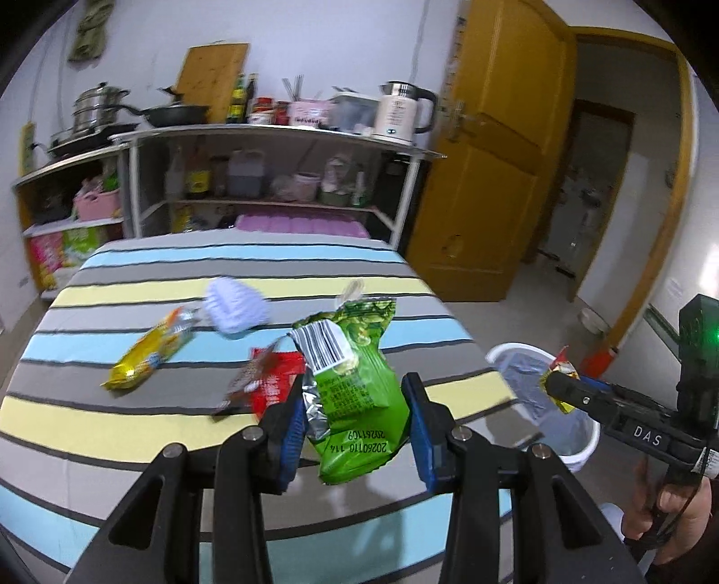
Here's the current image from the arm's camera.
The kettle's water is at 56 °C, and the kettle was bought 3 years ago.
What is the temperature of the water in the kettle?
56 °C

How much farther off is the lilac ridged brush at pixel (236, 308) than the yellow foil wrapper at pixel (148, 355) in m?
approx. 0.057 m

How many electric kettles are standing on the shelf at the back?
One

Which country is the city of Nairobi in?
Nairobi is in Kenya.

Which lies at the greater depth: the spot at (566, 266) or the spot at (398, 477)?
the spot at (566, 266)

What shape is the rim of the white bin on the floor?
The rim of the bin is round.

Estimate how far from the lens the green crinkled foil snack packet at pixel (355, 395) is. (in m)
approx. 0.095 m

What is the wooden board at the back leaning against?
The wooden board is leaning against the wall.

